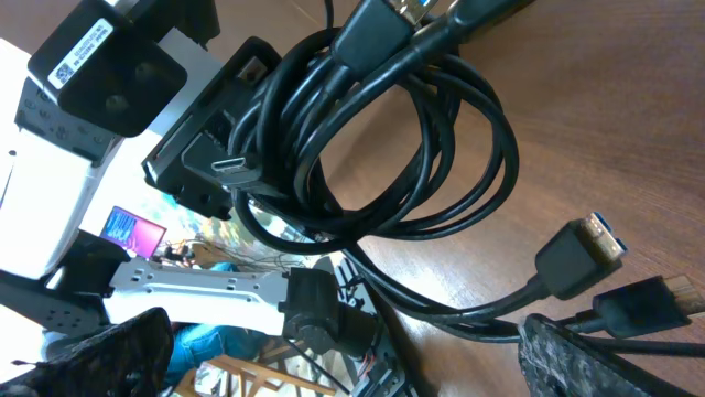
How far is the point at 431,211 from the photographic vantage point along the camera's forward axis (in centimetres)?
57.0

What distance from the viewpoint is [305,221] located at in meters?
0.156

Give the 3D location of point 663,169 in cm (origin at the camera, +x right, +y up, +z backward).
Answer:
(29.2, 2.6, -32.9)

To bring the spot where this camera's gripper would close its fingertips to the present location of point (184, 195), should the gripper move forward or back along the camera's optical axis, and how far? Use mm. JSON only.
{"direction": "forward", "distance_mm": 106}

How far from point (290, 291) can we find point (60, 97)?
13.46 inches

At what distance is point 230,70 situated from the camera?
19.3 centimetres

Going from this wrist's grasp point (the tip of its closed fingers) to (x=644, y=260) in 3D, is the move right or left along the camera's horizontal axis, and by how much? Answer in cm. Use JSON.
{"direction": "right", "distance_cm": 25.5}

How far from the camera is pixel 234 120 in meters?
0.182

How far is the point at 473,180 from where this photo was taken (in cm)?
52.6

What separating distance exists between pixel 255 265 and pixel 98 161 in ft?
7.910

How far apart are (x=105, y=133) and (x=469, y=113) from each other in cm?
53.5

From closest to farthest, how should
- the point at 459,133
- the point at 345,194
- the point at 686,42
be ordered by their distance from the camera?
the point at 686,42, the point at 459,133, the point at 345,194

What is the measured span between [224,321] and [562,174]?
1.414 feet

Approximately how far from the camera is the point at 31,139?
0.843 feet

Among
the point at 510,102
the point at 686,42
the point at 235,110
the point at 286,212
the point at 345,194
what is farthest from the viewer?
the point at 345,194

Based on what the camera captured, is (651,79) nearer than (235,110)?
No

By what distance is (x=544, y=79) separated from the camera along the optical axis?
0.511 m

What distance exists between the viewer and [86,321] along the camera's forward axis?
375 mm

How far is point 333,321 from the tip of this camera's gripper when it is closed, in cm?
35.7

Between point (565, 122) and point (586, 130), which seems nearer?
point (586, 130)

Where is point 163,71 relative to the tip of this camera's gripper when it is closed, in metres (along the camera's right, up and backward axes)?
(-0.086, 0.094, -0.070)

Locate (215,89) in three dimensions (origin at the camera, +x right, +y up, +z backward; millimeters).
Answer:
(-72, 58, -191)

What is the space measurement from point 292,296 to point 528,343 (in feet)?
1.215

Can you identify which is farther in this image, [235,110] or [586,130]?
[586,130]

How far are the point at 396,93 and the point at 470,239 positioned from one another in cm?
54.1

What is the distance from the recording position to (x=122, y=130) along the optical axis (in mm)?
164

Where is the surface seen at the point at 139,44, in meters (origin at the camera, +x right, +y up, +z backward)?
(-0.089, 0.065, -0.149)
